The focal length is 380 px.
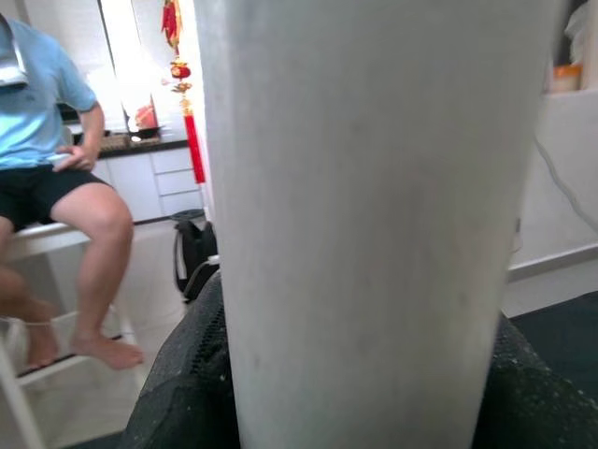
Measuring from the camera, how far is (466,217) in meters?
0.05

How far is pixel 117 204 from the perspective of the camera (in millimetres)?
990

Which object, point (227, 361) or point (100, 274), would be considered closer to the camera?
point (227, 361)

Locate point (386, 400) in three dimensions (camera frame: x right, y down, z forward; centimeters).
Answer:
(1.3, 2.6, 5.5)

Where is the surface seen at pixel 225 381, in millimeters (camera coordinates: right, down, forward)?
(-11, 25, 60)

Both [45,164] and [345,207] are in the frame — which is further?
[45,164]

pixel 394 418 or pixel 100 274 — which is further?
pixel 100 274

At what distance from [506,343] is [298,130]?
0.05 metres

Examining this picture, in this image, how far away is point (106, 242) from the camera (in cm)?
94.9

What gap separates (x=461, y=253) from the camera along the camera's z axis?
0.05 metres

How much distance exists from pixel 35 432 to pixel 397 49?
135.3cm

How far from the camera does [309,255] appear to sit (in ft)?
0.17

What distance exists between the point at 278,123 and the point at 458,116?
2.2cm

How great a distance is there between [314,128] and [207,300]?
42 mm

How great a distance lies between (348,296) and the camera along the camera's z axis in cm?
5.3

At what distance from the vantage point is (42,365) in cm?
106.8

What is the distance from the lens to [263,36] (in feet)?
0.15

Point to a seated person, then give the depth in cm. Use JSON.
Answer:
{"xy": [56, 168], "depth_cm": 106.0}
